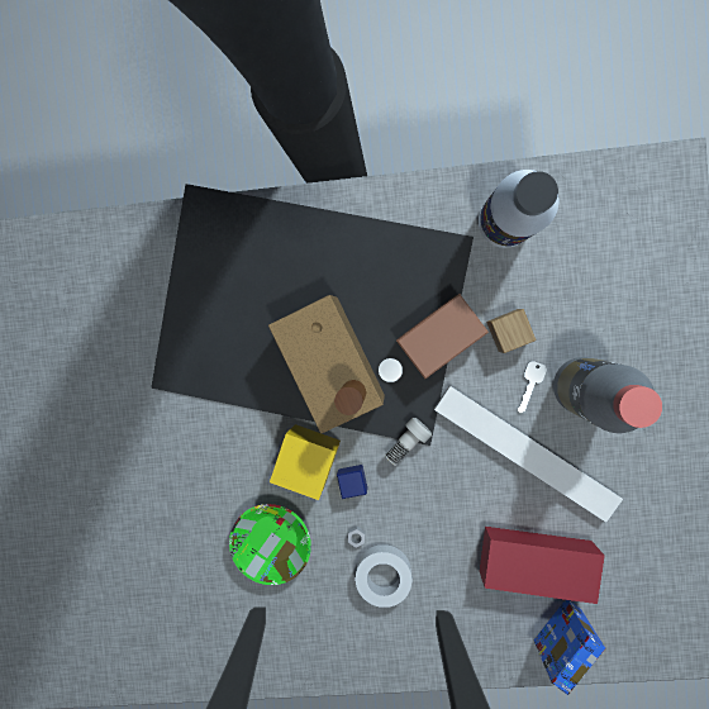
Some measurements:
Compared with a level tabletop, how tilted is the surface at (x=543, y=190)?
about 0°
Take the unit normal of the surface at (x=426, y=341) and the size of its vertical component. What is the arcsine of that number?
about 90°
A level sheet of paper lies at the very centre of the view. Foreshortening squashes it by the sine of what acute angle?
about 84°
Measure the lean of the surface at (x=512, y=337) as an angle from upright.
about 90°
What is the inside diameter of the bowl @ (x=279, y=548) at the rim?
about 75 mm
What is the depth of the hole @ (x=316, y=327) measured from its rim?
about 4 mm
